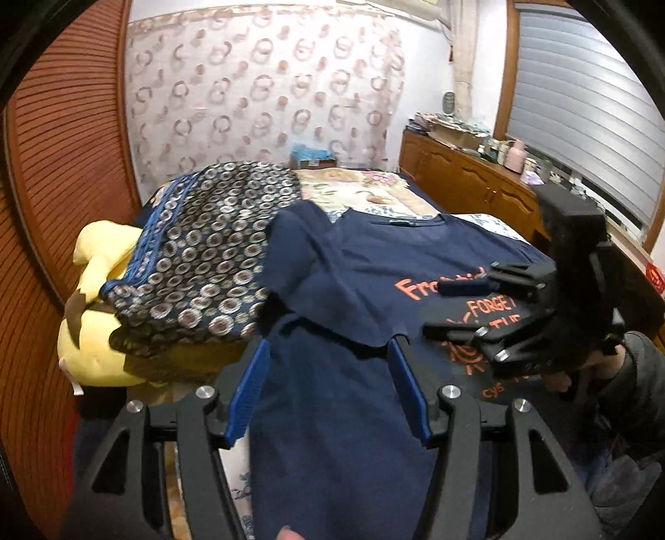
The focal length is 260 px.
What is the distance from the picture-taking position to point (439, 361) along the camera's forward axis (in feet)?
0.778

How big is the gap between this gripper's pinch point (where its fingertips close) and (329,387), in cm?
8.3

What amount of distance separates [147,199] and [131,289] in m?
2.184

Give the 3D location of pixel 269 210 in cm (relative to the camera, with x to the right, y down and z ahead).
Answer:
(-7.4, -8.0, 29.6)

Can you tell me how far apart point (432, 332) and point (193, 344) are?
188mm

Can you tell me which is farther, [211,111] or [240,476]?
[211,111]

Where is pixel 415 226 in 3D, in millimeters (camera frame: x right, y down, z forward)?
(154, -92, 442)

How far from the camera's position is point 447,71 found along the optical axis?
166.0cm

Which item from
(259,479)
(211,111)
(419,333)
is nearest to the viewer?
(259,479)

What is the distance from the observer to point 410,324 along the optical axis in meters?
0.276

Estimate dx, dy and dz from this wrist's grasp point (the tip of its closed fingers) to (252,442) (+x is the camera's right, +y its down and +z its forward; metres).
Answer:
(-0.057, 0.086, 0.022)

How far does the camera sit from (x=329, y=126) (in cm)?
184.7

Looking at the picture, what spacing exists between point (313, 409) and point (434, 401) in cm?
13.4

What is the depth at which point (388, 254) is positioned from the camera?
0.372 metres

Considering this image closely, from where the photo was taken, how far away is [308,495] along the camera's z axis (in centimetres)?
13.4

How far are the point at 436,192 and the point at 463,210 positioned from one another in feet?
1.078

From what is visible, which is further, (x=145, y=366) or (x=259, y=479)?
(x=145, y=366)

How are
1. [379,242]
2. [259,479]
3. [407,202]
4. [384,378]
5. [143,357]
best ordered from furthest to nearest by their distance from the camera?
[407,202], [379,242], [384,378], [143,357], [259,479]

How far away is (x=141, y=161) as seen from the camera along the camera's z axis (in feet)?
4.880

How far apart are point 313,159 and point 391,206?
38.36 inches

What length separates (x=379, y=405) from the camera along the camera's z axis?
198mm

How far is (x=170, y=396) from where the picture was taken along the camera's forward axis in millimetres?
188

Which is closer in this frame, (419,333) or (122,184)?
(419,333)

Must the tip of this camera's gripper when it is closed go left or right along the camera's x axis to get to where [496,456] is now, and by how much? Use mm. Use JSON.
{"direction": "right", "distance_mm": 54}

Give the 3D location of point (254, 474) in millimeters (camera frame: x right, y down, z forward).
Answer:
(-55, 145, 140)

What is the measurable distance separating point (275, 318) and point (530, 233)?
1.503 meters

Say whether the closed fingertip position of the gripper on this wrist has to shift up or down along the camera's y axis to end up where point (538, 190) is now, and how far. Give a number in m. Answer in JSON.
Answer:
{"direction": "up", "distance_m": 0.104}
